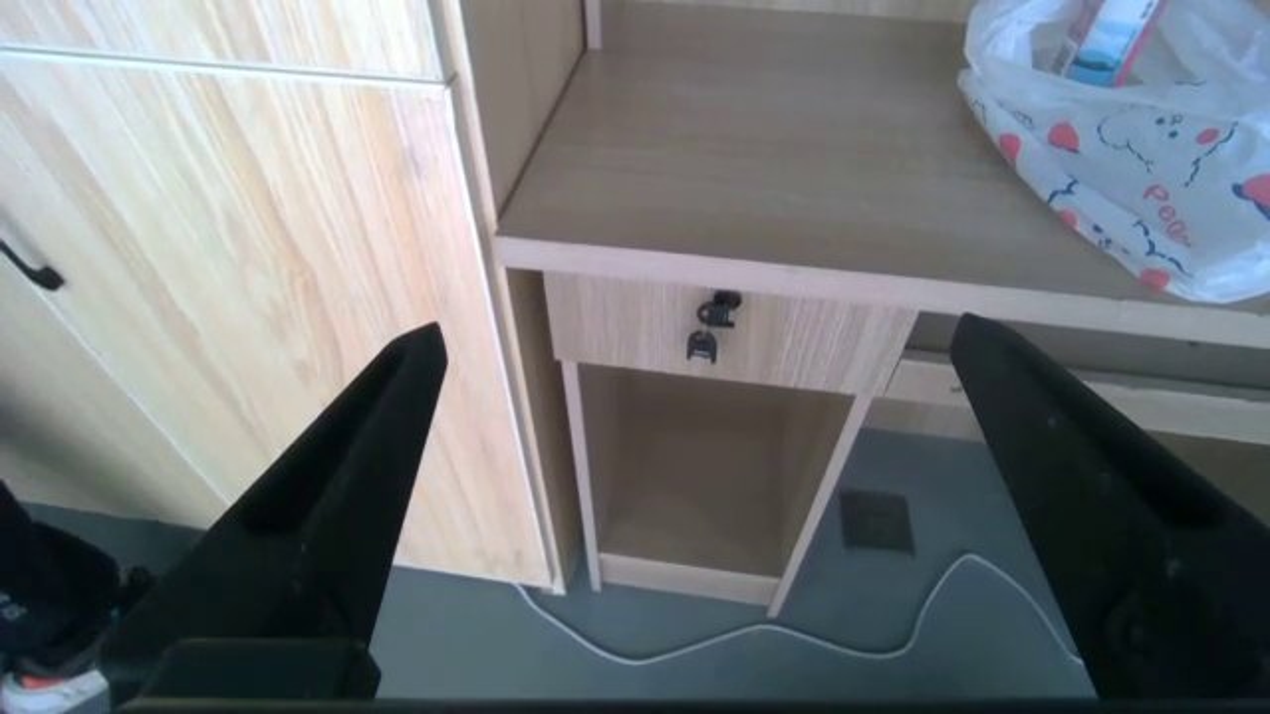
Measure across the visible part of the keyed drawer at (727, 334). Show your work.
True span ≈ 27.6 cm
Edges: (550, 316), (899, 353)
Apparent span = √((899 − 550)² + (353 − 316)²) = 351 px
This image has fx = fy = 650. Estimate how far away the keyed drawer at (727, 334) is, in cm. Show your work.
Depth = focal length × true span ÷ apparent span = 650 × 27.6 ÷ 351 = 51.1 cm
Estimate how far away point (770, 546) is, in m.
0.895
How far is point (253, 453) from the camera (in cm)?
72.5
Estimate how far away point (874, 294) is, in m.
0.444
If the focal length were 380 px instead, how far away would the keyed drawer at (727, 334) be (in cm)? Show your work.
Depth = focal length × true span ÷ apparent span = 380 × 27.6 ÷ 351 = 29.9 cm
